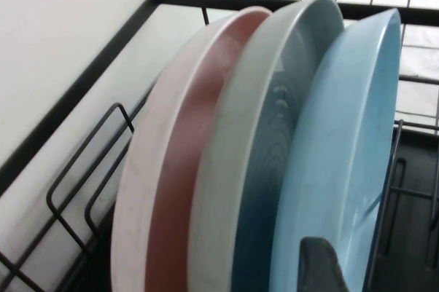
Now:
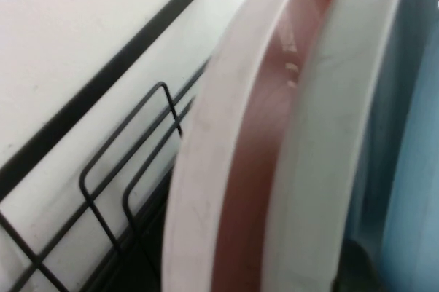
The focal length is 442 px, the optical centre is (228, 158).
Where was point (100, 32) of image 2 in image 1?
[57, 66]
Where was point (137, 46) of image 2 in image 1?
[92, 73]
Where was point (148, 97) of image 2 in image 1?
[106, 118]
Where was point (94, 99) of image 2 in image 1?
[55, 125]
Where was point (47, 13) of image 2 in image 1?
[7, 58]
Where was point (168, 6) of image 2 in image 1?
[119, 34]
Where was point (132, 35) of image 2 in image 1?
[87, 64]
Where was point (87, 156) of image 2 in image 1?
[53, 174]
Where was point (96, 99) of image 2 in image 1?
[57, 124]
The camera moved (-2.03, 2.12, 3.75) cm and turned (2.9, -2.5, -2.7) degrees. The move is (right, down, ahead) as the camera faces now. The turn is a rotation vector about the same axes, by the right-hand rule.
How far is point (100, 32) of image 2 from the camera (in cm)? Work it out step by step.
In image 1: (57, 66)
Lens distortion: small
Corrected for the turn = (57, 66) rotated by (-2.9, 2.5, 2.7) degrees = (84, 83)
Parallax in y = 83 - 32 = 51 px
Pixels from centre = 83 - 158 = -75 px
Depth = (focal length · move down - pixels from centre · move ahead) / parallax = (442 · 2.12 - (-75) · 3.75) / 51 = (937.04 - (-281.25)) / 51 = 1218.29 / 51 = 23.9 cm
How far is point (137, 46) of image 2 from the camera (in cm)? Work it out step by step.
In image 1: (92, 73)
Lens distortion: small
Corrected for the turn = (92, 73) rotated by (-2.9, 2.5, 2.7) degrees = (117, 91)
Parallax in y = 91 - 46 = 45 px
Pixels from centre = 91 - 158 = -67 px
Depth = (focal length · move down - pixels from centre · move ahead) / parallax = (442 · 2.12 - (-67) · 3.75) / 45 = (937.04 - (-251.25)) / 45 = 1188.29 / 45 = 26.4 cm
